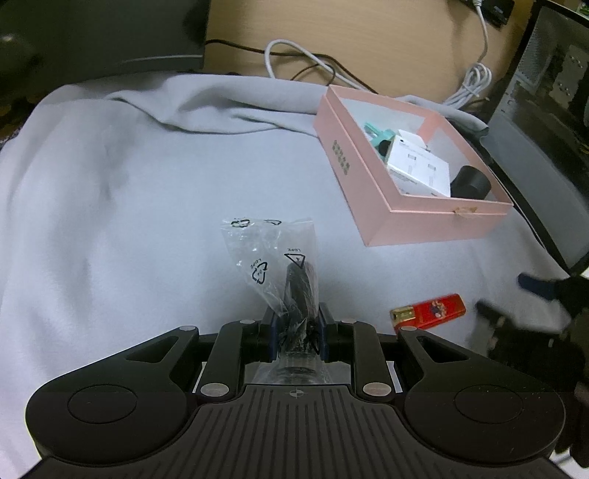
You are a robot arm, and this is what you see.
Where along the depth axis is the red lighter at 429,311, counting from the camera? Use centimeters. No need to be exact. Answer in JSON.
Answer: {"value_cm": 21}
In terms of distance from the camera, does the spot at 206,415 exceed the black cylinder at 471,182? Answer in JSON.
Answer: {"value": false}
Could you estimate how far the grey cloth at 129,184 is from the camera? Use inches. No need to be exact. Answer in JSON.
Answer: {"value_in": 9}
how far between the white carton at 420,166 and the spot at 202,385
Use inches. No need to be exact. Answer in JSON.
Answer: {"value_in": 10}
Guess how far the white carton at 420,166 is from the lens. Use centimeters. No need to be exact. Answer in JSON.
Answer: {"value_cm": 24}
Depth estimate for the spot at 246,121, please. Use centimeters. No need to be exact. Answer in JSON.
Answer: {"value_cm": 32}
